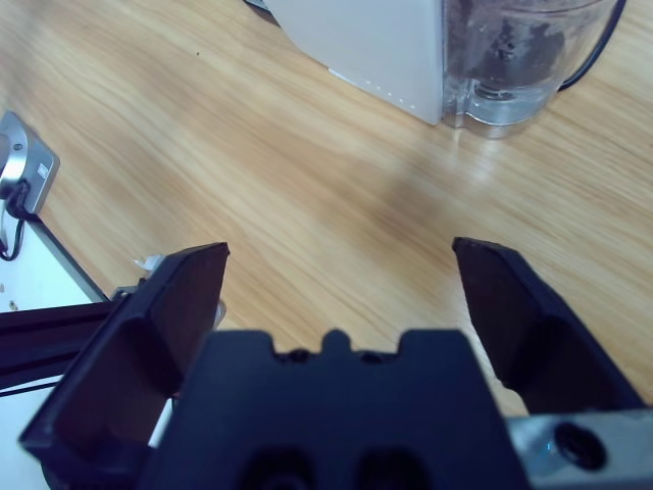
**Question:** Need depth of the spot at pixel (x=485, y=94) from the camera.
**Answer:** Around 20.3 centimeters.

**Question:** depth of the spot at pixel (x=455, y=275)
**Answer:** It's 26.6 centimeters away.

**Question:** I want the one farther from the camera, the spot at pixel (x=23, y=127) or the spot at pixel (x=195, y=48).
**Answer:** It's the spot at pixel (x=23, y=127).

**Question:** From this vantage point, how far off is the spot at pixel (x=258, y=326)?
**Answer:** Approximately 33.1 centimeters.

**Question:** Am I right that the spot at pixel (x=138, y=147) is closer to the camera than the spot at pixel (x=297, y=217), or not? Yes or no?
**Answer:** no

**Question:** Using depth, how far is the spot at pixel (x=195, y=48) from the spot at pixel (x=258, y=326)?
**Answer:** That's roughly 34.1 centimeters.

